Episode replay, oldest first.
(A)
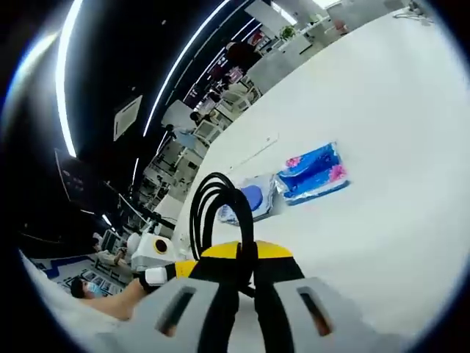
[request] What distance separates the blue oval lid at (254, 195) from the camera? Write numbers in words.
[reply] thirty-seven centimetres
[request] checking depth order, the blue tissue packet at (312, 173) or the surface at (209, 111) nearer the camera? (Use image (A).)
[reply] the blue tissue packet at (312, 173)
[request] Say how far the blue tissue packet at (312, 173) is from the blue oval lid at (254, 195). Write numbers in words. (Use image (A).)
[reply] sixteen centimetres
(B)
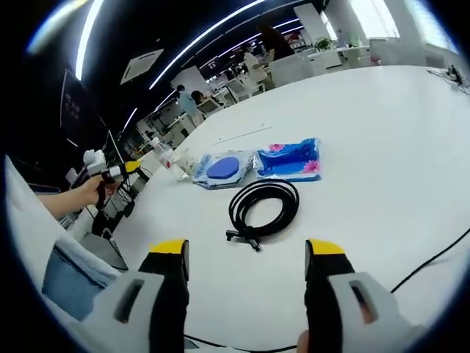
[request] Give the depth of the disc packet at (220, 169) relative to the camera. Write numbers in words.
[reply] forty-one centimetres
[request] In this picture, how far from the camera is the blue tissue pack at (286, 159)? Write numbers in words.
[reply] twenty-nine centimetres
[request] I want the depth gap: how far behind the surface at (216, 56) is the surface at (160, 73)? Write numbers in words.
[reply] seventy-nine centimetres
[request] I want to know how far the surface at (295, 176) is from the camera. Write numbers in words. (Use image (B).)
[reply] twenty-six centimetres
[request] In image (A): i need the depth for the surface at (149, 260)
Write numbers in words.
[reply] seventeen centimetres
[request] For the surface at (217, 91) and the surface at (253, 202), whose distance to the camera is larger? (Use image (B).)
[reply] the surface at (217, 91)
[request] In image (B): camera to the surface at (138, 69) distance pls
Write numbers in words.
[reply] two hundred thirty-two centimetres
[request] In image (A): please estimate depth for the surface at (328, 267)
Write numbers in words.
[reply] fifteen centimetres
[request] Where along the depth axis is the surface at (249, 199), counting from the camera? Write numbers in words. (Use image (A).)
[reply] thirty-eight centimetres
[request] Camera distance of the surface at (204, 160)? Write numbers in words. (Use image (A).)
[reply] one hundred seventeen centimetres
